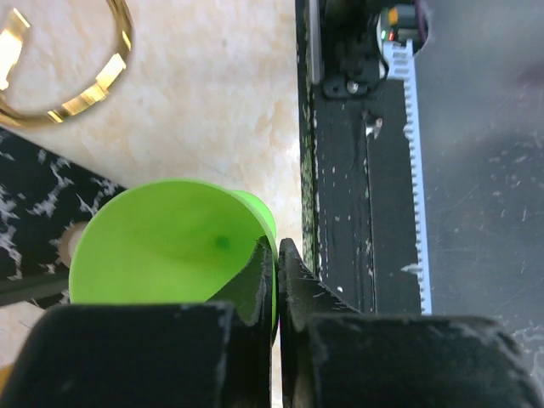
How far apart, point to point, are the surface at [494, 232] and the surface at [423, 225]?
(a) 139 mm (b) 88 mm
(b) 88 mm
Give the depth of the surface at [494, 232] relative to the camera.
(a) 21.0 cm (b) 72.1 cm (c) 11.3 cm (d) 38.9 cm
(d) 38.9 cm
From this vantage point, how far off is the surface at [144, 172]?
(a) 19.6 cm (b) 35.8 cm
(b) 35.8 cm
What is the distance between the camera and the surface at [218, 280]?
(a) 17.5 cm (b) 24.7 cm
(a) 17.5 cm
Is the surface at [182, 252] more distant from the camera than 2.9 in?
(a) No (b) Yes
(b) Yes
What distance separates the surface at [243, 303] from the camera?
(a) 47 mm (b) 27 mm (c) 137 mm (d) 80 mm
(d) 80 mm
